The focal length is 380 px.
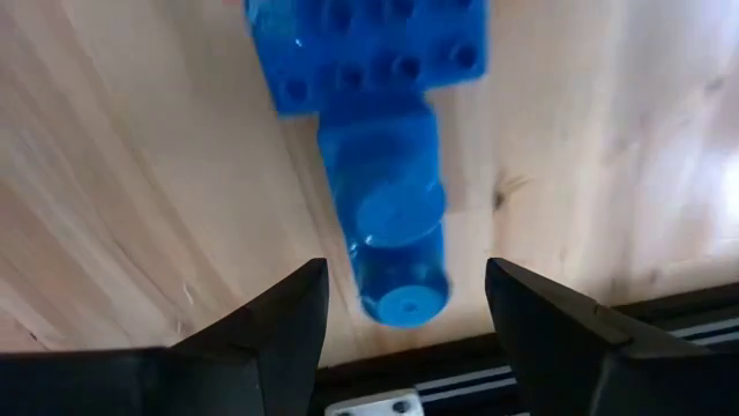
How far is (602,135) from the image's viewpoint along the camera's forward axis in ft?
0.502

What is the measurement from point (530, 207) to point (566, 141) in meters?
0.033

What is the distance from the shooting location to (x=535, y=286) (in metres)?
0.085

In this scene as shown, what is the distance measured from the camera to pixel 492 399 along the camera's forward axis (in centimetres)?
22.5

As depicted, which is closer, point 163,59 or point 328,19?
point 328,19

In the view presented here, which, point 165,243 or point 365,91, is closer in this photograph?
point 365,91

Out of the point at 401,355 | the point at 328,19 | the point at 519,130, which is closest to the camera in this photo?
the point at 328,19

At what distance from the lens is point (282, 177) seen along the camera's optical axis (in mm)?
149

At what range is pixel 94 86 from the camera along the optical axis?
12.3 centimetres

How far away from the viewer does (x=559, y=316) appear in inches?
2.79

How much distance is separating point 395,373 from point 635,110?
173 mm

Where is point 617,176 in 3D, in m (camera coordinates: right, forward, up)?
(0.107, 0.165, 0.015)

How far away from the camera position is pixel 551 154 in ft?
0.510

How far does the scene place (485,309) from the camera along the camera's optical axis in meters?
0.205

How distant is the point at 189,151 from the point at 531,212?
146 millimetres

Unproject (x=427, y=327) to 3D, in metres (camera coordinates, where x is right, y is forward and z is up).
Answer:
(0.029, 0.208, -0.066)

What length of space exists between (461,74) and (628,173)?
105mm

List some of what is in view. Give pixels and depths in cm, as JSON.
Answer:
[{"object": "wider blue brick", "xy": [370, 52], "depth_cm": 10.4}, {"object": "small blue block", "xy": [393, 232], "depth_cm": 10.0}]
